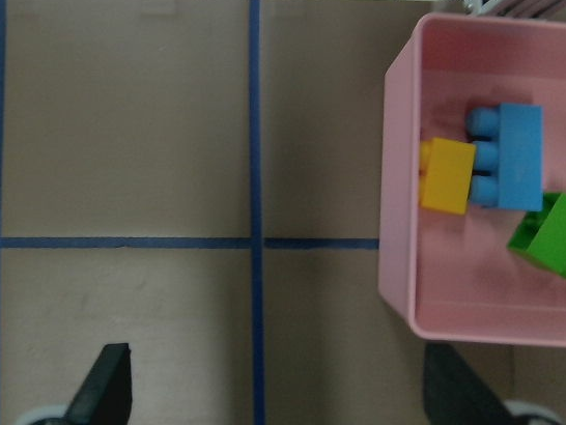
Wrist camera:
* **left or right from the gripper to the yellow block located at (446, 160):** Right.
* **the box located at (451, 277) distance from fingertips:** 13 inches.
* **the blue block located at (508, 129) alignment move from the gripper's centerline:** Right: 9 inches, up: 3 inches.
* **the green block located at (543, 235) left or right of hand:** Right.
* **viewer distance to the blue block located at (508, 129):** 17 inches.
* **the green block located at (543, 235) camera depth:** 16 inches.
